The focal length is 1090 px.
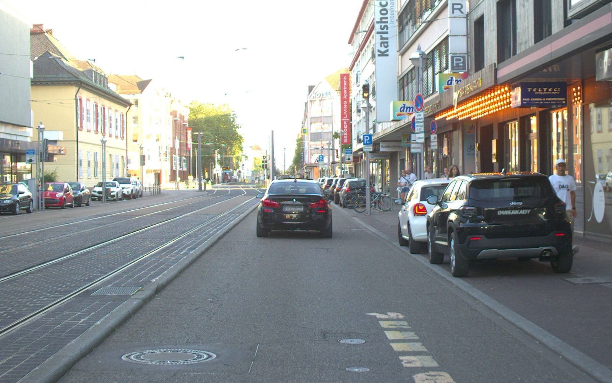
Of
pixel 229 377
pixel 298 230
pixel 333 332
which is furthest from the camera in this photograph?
pixel 298 230

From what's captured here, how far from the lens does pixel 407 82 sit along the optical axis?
209 ft

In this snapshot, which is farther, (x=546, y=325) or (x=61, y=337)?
(x=546, y=325)

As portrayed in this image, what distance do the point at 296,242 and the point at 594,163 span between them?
272 inches

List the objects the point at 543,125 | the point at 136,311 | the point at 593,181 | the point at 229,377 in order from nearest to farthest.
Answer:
the point at 229,377 → the point at 136,311 → the point at 593,181 → the point at 543,125

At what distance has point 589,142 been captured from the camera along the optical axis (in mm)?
24470

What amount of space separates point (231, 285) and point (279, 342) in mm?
5566

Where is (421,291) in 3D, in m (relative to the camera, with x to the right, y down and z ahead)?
(1.60, 1.40, 14.83)

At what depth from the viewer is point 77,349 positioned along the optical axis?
359 inches

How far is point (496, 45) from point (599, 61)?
14958 millimetres

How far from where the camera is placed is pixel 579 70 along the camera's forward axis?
2101 centimetres

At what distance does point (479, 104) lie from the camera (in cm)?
3043

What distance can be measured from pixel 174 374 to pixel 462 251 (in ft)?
28.4

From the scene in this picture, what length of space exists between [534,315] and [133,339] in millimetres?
4514

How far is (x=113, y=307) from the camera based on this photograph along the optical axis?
12006mm

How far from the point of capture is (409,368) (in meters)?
8.86

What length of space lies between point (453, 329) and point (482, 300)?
2.85 metres

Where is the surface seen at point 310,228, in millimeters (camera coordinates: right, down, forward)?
(163, 953, 25953)

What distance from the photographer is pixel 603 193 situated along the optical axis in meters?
23.2

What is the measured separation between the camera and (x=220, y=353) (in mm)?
9425

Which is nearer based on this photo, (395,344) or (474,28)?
(395,344)

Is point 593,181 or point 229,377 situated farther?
point 593,181

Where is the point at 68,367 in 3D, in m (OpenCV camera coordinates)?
(-1.80, 1.36, 8.33)
